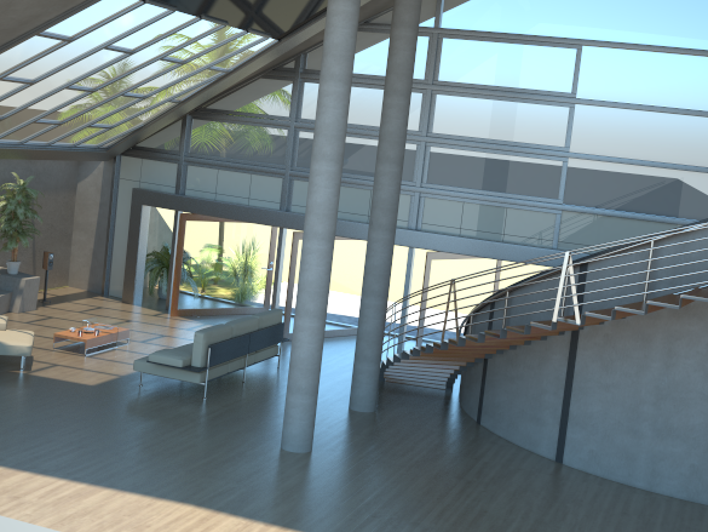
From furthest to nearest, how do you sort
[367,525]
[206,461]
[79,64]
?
[79,64] > [206,461] > [367,525]

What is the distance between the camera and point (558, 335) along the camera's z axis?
13.3 meters

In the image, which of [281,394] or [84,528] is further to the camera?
[281,394]

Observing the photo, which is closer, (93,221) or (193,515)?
(193,515)

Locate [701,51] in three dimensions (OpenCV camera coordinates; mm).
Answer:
(5594, -3448, 17092)

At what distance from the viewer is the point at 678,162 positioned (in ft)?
57.0

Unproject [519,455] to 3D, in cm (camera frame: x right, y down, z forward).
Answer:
(211, 240, 1375)

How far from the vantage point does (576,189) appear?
17822mm

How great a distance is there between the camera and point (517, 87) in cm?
1792

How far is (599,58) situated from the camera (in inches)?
690

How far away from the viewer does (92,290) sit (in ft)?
72.7

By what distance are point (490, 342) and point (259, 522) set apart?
4265mm

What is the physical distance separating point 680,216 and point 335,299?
6.41 metres

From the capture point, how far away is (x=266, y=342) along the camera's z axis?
16.5 m

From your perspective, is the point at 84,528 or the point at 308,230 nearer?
the point at 84,528

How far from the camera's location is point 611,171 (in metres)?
17.6

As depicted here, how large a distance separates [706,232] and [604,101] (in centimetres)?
569

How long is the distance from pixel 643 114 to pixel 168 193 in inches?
353

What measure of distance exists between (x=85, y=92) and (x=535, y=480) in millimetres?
9253

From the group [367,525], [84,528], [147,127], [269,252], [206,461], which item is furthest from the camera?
[269,252]

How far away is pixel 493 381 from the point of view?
14.7m

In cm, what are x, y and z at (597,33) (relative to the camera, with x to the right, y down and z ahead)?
(401, -383, 1750)

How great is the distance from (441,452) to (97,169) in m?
11.4
